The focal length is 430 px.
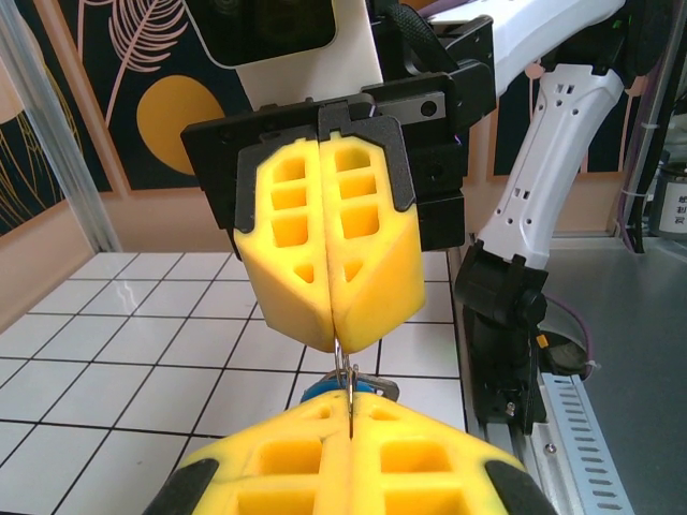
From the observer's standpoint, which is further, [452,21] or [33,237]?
[33,237]

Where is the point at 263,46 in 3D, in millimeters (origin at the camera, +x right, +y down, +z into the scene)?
(-26, -71, 140)

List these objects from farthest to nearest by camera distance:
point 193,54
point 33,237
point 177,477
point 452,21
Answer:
point 33,237
point 193,54
point 452,21
point 177,477

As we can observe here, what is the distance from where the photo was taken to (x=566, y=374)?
0.49 m

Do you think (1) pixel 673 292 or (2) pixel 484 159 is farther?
(2) pixel 484 159

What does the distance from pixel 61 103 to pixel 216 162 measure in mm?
820

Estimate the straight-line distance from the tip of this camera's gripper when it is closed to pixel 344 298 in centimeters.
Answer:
2.6

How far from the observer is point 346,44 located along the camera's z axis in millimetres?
145

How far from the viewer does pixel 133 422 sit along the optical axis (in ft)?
1.62

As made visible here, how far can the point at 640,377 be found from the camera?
18.83 inches

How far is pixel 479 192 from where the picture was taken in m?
0.75

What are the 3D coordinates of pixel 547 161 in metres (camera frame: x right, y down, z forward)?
(0.199, -0.095, 0.406)

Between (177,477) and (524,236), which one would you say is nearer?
(177,477)

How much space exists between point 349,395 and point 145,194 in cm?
88.3

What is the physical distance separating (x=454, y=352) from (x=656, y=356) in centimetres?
23.5

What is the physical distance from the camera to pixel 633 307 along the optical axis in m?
0.58

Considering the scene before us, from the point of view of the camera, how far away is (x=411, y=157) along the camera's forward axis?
0.536 feet

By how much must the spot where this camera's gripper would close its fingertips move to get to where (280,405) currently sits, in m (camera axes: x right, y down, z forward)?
(-0.072, 0.136, 0.402)

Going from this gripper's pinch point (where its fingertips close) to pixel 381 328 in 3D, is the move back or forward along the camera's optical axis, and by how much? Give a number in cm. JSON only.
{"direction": "forward", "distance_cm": 1.9}

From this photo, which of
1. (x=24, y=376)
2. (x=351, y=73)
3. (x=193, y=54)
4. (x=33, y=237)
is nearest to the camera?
(x=351, y=73)

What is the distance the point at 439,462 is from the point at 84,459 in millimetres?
520

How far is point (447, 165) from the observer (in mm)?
165

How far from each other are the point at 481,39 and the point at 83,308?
2.348 feet

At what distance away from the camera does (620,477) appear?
1.267 feet

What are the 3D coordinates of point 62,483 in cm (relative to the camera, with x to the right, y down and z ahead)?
(-28.9, 23.1, 43.5)

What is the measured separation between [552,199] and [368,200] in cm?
36.0

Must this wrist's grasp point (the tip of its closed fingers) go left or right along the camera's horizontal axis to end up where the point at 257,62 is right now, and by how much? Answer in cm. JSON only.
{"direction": "left", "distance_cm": 3.1}
